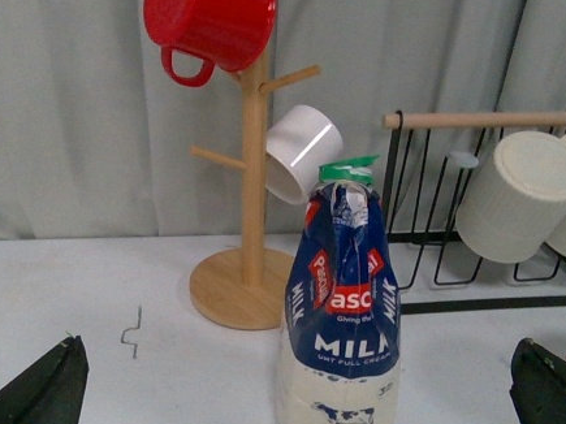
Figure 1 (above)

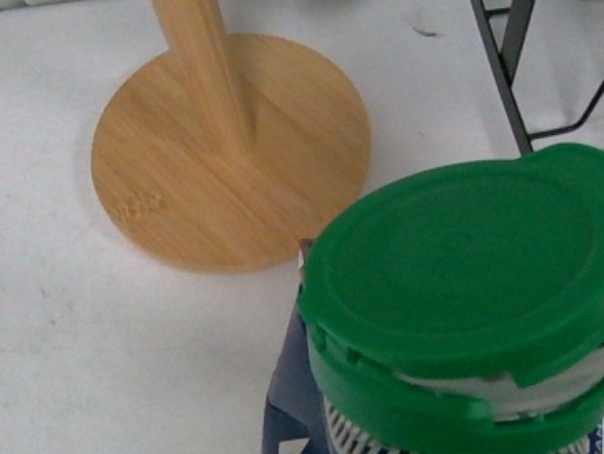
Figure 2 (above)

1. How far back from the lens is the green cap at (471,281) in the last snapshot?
Its depth is about 63 millimetres.
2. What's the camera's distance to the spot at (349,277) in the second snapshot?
Estimated at 68 millimetres.
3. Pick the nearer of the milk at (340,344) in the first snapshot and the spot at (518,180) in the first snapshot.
It looks like the milk at (340,344) in the first snapshot is nearer.
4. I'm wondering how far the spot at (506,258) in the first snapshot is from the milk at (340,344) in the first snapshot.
It comes to 275 millimetres.
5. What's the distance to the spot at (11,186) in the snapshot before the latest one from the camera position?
540 millimetres, roughly.
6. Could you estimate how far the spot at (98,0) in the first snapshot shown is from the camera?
That's 447 millimetres.
